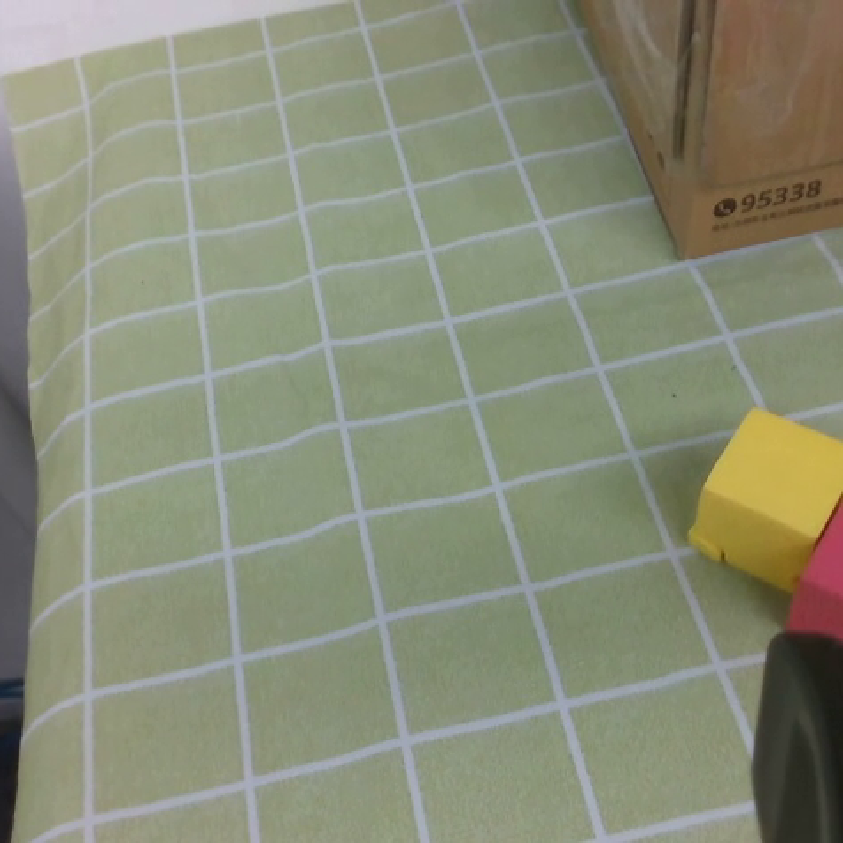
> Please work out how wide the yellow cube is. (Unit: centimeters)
For the yellow cube, the width is 3.6 cm.
